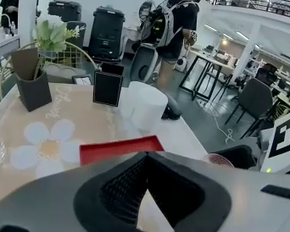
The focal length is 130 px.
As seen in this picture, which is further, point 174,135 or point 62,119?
point 174,135

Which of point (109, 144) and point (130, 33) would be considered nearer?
point (109, 144)

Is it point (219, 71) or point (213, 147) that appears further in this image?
point (219, 71)

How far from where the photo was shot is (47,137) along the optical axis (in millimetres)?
271

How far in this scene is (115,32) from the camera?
2057 millimetres

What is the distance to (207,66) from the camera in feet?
6.971

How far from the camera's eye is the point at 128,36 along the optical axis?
2.510m

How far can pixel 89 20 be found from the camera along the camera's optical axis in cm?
207.9

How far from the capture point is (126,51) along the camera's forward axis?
9.084ft

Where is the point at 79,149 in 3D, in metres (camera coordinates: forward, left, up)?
(0.264, 0.141, -0.077)

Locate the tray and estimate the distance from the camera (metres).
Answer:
(121, 150), 0.308 metres

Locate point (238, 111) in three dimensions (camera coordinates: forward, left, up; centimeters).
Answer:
(227.5, -189.5, 0.9)

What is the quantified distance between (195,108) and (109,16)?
2222 millimetres

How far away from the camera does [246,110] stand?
56.18 inches

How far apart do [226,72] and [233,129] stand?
113.3 centimetres

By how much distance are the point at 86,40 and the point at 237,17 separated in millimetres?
4968

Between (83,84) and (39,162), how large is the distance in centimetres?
32.5

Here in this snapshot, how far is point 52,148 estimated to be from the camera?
10.16 inches
